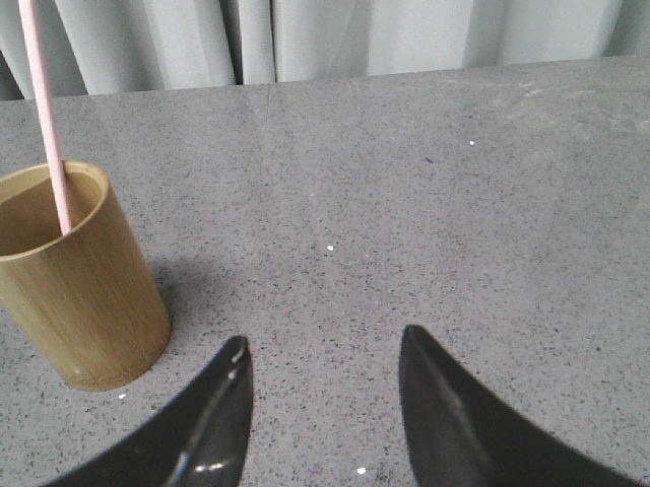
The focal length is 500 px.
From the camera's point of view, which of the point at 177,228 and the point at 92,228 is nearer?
the point at 92,228

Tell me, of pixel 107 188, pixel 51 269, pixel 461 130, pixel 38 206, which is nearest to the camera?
pixel 51 269

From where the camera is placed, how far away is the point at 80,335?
11.23 inches

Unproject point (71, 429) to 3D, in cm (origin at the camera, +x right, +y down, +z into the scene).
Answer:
(-15.4, 12.2, 31.1)

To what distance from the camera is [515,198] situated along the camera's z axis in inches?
17.55

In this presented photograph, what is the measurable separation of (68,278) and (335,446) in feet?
0.575

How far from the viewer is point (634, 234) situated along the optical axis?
405 millimetres

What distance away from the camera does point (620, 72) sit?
0.598 meters

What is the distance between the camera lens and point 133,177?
19.79 inches

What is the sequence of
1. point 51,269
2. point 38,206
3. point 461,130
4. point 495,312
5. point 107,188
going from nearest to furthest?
point 51,269
point 107,188
point 38,206
point 495,312
point 461,130

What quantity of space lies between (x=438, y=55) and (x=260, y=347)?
0.456 metres

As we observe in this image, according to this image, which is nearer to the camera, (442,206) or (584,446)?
(584,446)

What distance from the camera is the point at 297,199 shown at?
1.521 ft

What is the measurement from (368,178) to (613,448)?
0.289m

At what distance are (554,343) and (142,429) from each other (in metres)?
0.321

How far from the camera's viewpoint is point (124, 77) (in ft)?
2.103

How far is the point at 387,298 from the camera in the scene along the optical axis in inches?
14.66

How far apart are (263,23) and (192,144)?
0.170 meters

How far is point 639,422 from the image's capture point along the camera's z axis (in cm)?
29.4

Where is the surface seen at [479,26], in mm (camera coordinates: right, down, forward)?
(191, -248, 610)

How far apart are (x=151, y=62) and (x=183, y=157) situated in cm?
20.1

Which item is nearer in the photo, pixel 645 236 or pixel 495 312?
pixel 495 312

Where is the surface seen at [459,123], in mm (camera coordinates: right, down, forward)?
(148, -117, 540)
